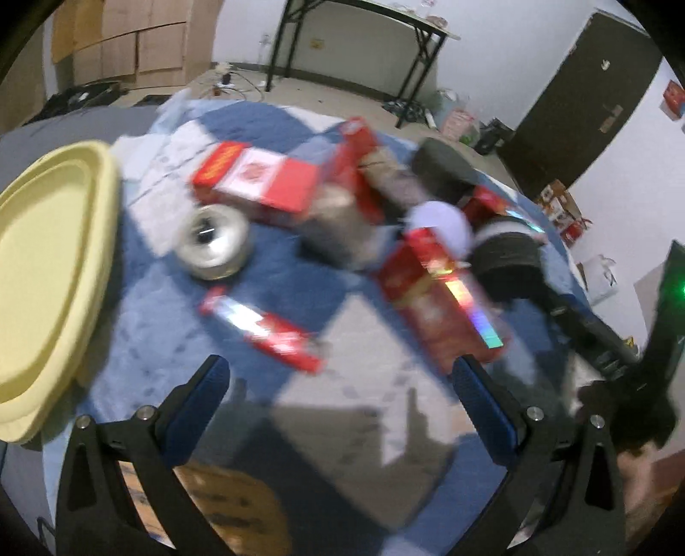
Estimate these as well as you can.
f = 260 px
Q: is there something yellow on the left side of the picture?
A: yes, there's a pale yellow basin or tray at the left edge.
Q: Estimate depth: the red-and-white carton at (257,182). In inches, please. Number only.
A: 7.0
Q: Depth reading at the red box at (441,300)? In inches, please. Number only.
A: 5.9
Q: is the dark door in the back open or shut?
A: it looks shut
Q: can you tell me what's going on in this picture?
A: a black two-fingered gripper is over a blue and white patterned cloth with a bunch of small objects on it, in a room with white walls.
